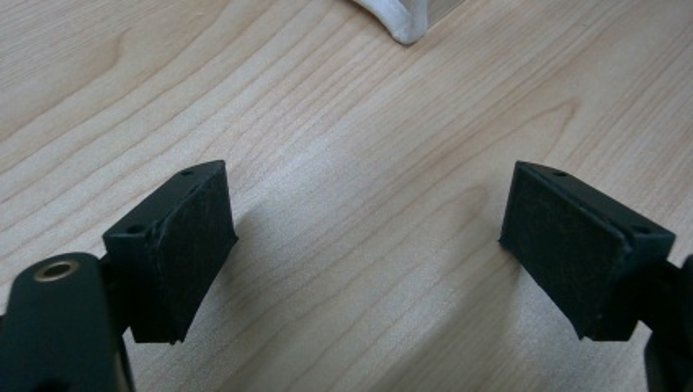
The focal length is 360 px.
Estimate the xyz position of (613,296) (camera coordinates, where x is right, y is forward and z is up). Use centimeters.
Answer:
(5.0, 6.5, -1.9)

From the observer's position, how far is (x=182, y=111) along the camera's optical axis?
12.1 cm

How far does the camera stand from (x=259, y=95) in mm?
124

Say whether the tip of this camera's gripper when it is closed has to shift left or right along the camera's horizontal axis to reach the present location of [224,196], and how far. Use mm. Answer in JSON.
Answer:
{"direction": "left", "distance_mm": 36}

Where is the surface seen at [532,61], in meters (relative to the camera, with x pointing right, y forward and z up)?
(0.070, 0.133, 0.051)

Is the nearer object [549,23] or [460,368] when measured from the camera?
[460,368]

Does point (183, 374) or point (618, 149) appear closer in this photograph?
point (183, 374)

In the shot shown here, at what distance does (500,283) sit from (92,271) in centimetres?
9.7

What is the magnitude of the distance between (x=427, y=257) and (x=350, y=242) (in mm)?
23

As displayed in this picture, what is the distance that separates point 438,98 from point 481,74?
0.020 metres

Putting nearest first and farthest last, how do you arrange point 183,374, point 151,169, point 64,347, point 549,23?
point 64,347
point 183,374
point 151,169
point 549,23

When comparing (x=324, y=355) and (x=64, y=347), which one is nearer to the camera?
(x=64, y=347)

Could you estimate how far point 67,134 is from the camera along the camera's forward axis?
116mm

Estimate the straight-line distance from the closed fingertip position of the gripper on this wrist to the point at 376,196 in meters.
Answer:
0.007

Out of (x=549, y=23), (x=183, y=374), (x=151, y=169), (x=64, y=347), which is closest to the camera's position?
(x=64, y=347)

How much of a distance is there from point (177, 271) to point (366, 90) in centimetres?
8.7

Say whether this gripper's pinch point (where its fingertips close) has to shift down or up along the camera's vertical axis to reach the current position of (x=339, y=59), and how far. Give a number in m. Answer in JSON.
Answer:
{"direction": "up", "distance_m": 0.046}

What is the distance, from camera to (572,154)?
11.7cm

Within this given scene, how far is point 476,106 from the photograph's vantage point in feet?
0.407

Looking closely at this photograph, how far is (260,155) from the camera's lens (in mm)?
114

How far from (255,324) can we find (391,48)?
0.107 metres

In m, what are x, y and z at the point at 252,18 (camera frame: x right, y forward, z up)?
(-0.037, 0.138, 0.070)

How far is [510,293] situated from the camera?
99 mm

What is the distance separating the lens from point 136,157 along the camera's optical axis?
113 mm

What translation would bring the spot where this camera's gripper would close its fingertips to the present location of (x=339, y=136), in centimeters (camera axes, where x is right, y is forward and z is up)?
(-0.7, 1.0, 1.5)

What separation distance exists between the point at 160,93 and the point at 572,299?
0.135 m

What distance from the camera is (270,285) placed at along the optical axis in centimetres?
9.8
